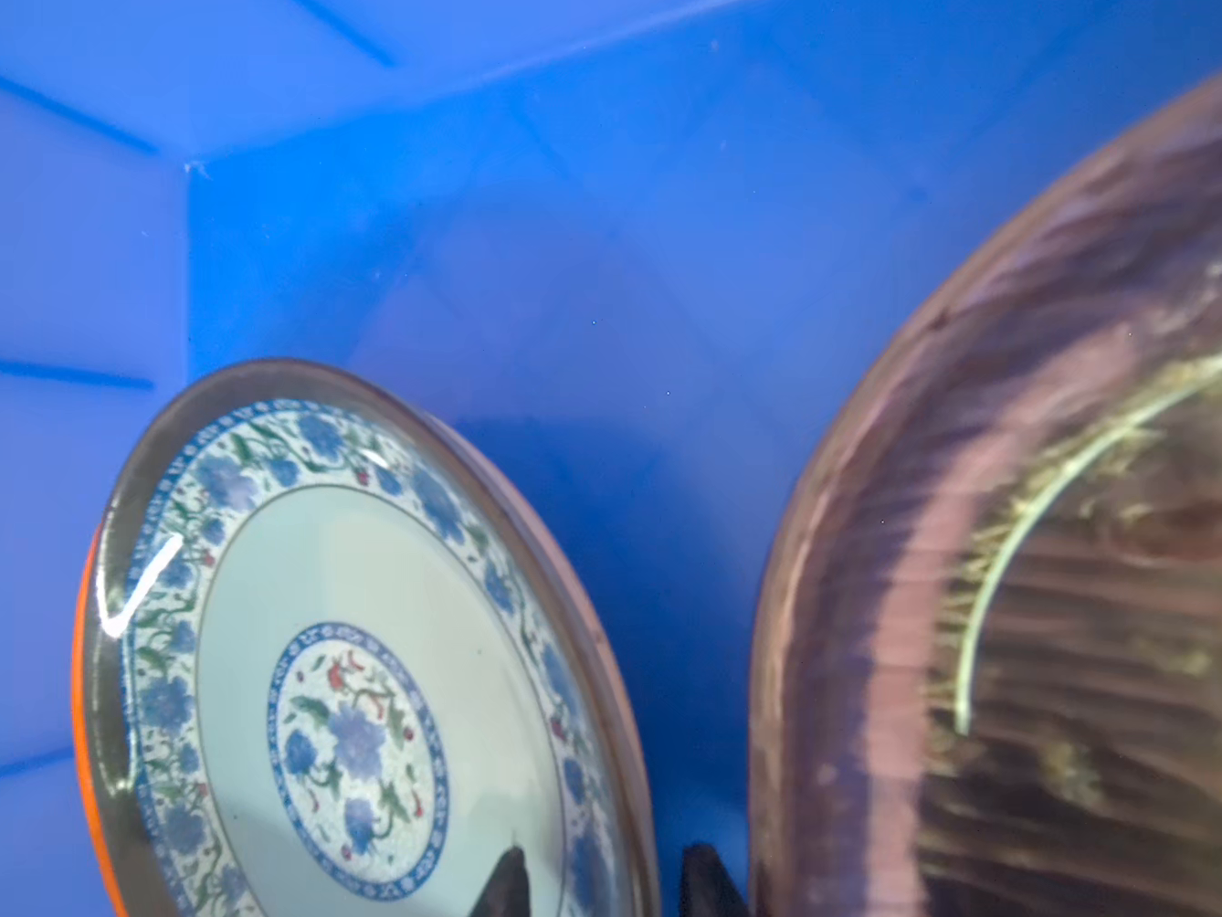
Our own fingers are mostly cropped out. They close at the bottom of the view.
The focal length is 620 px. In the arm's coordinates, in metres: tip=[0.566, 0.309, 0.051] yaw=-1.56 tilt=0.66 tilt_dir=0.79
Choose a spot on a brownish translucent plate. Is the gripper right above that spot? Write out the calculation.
Brownish translucent plate: pixel (1144, 662)
Spot straight below the gripper: (602, 885)
Gap right in the image ≈ 0.065 m
Gap up in the image ≈ 0.037 m
Image right, in the arm's axes = (cos(yaw), sin(yaw)) = (cos(-1.56), sin(-1.56)) = (0.011, -1.000)
Image up, in the arm's axes = (-sin(yaw), cos(yaw)) = (1.000, 0.011)
Move = gap right * image right + gap up * image up = 0.065 * (0.011, -1.000) + 0.037 * (1.000, 0.011) = (0.038, -0.065) m
Goal = tip + move = (0.566, 0.309) + (0.038, -0.065) = (0.604, 0.244) m
Distance to move = sqrt(0.038^2 + (-0.065)^2) = 0.075 m
Lined up (within 0.02 m)? 0.075 >= 0.02, so no
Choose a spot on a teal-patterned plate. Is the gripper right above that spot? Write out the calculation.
Teal-patterned plate: pixel (338, 679)
Spot straight below the gripper: (602, 885)
Gap right in the image ≈ -0.065 m
Gap up in the image ≈ 0.022 m
Image right, in the arm's axes = (cos(yaw), sin(yaw)) = (cos(-1.56), sin(-1.56)) = (0.011, -1.000)
Image up, in the arm's axes = (-sin(yaw), cos(yaw)) = (1.000, 0.011)
Move = gap right * image right + gap up * image up = -0.065 * (0.011, -1.000) + 0.022 * (1.000, 0.011) = (0.021, 0.065) m
Goal = tip + move = (0.566, 0.309) + (0.021, 0.065) = (0.587, 0.374) m
Distance to move = sqrt(0.021^2 + 0.065^2) = 0.068 m
Lined up (within 0.02 m)? 0.068 >= 0.02, so no
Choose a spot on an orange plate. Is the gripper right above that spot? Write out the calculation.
Orange plate: pixel (78, 662)
Spot straight below the gripper: (602, 885)
Gap right in the image ≈ -0.138 m
Gap up in the image ≈ 0.019 m
Image right, in the arm's axes = (cos(yaw), sin(yaw)) = (cos(-1.56), sin(-1.56)) = (0.011, -1.000)
Image up, in the arm's axes = (-sin(yaw), cos(yaw)) = (1.000, 0.011)
Move = gap right * image right + gap up * image up = -0.138 * (0.011, -1.000) + 0.019 * (1.000, 0.011) = (0.017, 0.138) m
Goal = tip + move = (0.566, 0.309) + (0.017, 0.138) = (0.583, 0.447) m
Distance to move = sqrt(0.017^2 + 0.138^2) = 0.139 m
Lined up (within 0.02 m)? 0.139 >= 0.02, so no
